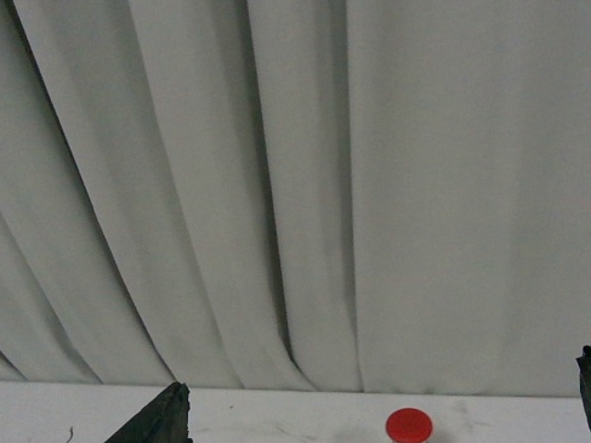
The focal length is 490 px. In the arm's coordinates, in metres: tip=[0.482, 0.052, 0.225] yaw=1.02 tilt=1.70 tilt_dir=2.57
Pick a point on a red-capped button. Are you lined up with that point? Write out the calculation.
Red-capped button: at (408, 427)
Spot straight below the gripper: below the picture
Error right in the picture ~ 0.033 m
Error up in the picture ~ 0.228 m
Picture right, in the arm's axes = (cos(yaw), sin(yaw)) = (cos(1.02), sin(1.02)) = (0.523, 0.852)
Picture up, in the arm's axes = (-sin(yaw), cos(yaw)) = (-0.852, 0.523)
Move = error right * picture right + error up * picture up = 0.033 * (0.523, 0.852) + 0.228 * (-0.852, 0.523) = (-0.177, 0.147) m
Goal = tip + move = (0.482, 0.052) + (-0.177, 0.147) = (0.305, 0.199) m
Length of the move = sqrt((-0.177)**2 + 0.147**2) = 0.230 m
Lined up (within 0.02 m)? 0.230 >= 0.02, so no
